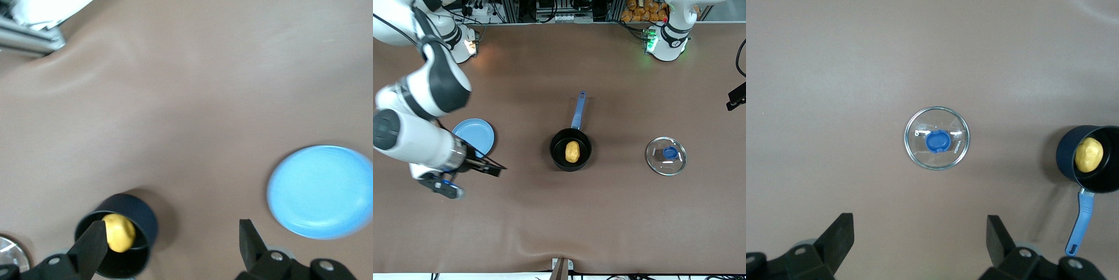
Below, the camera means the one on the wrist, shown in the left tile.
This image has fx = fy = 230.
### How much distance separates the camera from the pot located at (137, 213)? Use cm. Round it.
about 50 cm

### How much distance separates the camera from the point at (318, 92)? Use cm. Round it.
about 42 cm

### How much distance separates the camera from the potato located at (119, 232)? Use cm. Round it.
about 49 cm

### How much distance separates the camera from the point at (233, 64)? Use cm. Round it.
about 44 cm

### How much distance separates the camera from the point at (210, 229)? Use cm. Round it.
about 54 cm

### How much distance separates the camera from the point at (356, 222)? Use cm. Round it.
about 45 cm

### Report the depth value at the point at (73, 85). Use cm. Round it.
about 50 cm

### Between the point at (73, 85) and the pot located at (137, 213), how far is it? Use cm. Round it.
about 32 cm

